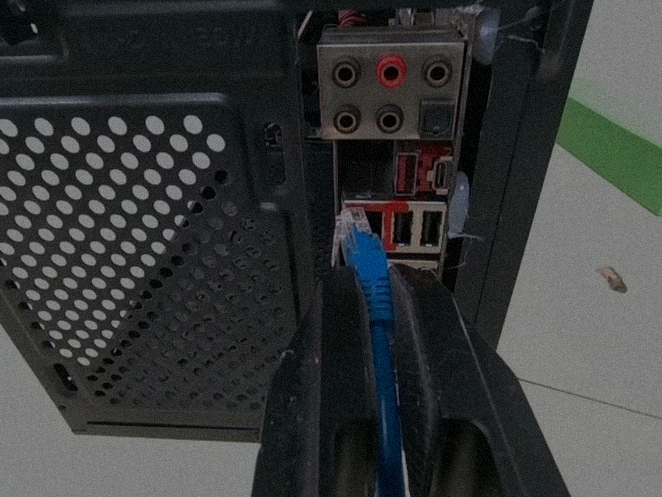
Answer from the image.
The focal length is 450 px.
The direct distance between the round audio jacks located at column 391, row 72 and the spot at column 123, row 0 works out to six centimetres.
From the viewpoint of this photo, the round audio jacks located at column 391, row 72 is eleven centimetres away.
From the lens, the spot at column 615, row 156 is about thirty-seven centimetres away.
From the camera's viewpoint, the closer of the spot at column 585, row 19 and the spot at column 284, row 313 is the spot at column 585, row 19.
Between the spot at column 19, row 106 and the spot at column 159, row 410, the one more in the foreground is the spot at column 19, row 106.
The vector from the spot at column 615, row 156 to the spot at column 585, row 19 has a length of thirty-two centimetres.
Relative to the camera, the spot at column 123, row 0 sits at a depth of ten centimetres.
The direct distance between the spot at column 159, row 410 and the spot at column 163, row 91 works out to fifteen centimetres.
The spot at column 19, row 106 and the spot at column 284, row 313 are ten centimetres apart.
